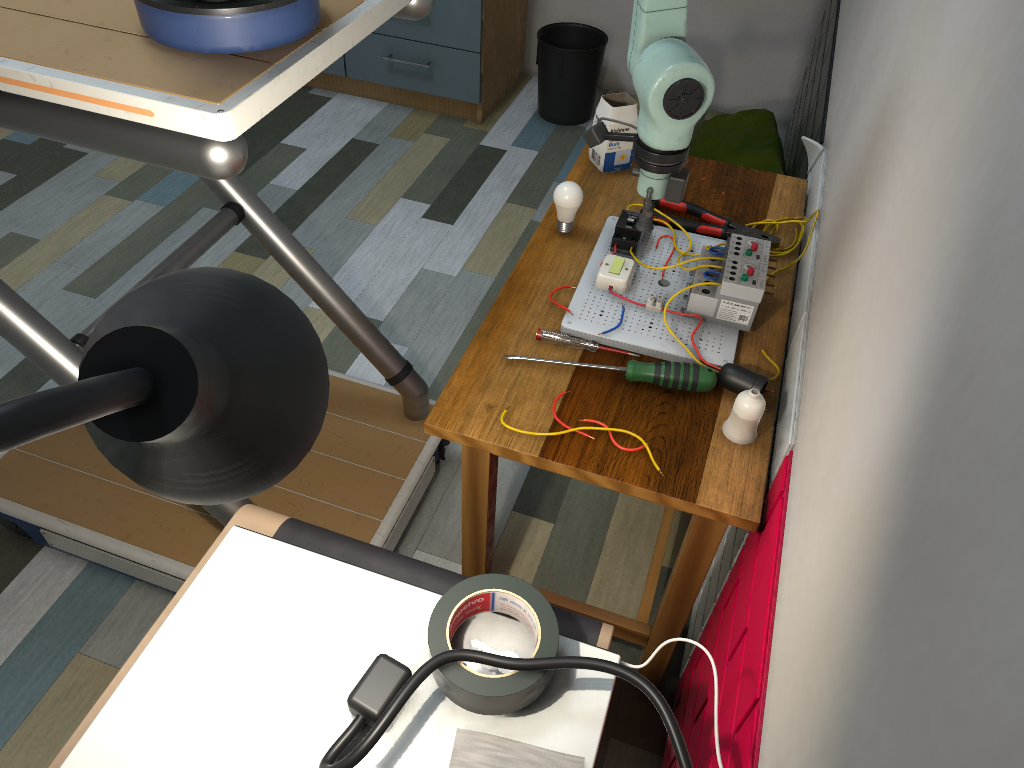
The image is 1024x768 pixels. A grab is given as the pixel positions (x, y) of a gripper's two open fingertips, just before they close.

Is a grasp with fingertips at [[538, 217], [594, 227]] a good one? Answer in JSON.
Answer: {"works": false, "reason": "misses"}

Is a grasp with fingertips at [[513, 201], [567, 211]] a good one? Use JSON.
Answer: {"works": false, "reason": "slips"}

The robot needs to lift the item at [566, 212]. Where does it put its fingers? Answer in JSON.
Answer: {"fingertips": [[546, 200], [587, 207]]}

